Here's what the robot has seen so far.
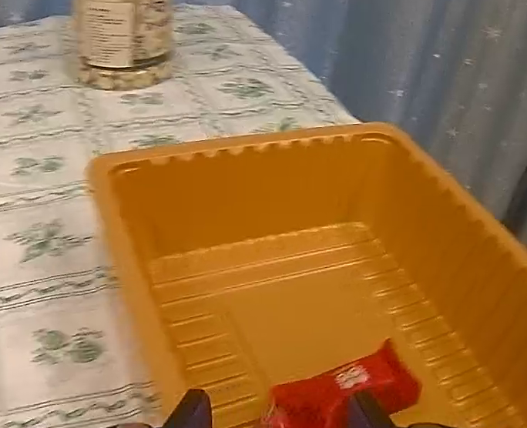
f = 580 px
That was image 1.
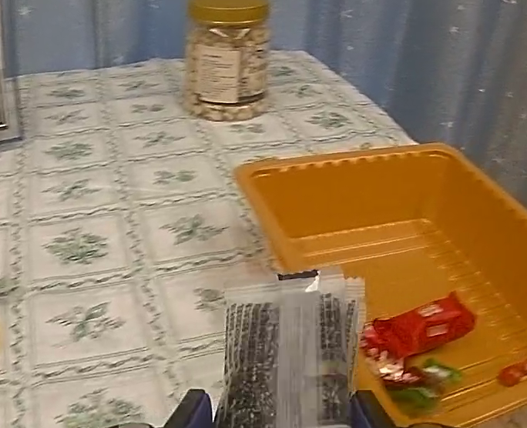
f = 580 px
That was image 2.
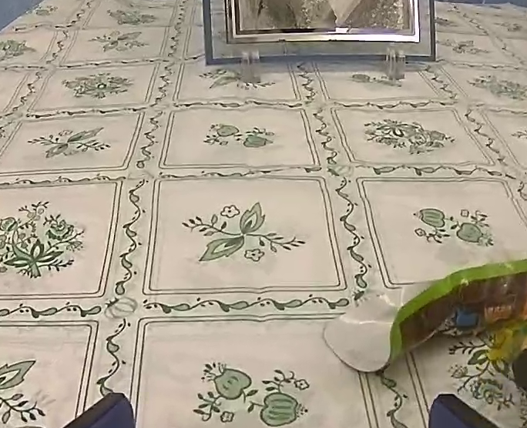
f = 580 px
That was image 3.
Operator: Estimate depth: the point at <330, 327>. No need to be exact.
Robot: 22 centimeters
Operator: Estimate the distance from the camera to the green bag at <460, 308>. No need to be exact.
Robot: 20 centimeters
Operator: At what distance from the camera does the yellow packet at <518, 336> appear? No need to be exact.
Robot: 20 centimeters
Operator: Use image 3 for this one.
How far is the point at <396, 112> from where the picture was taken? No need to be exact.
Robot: 36 centimeters
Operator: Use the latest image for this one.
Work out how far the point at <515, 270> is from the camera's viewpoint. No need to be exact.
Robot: 21 centimeters
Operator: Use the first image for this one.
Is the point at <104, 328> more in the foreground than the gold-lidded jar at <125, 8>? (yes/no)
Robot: yes
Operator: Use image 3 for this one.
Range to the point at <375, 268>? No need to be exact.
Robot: 24 centimeters
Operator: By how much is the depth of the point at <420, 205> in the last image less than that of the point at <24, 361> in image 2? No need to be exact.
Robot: 8 centimeters
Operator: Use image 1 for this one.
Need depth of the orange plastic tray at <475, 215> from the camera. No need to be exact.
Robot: 32 centimeters
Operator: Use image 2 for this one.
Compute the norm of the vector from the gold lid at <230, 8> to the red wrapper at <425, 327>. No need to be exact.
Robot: 42 centimeters
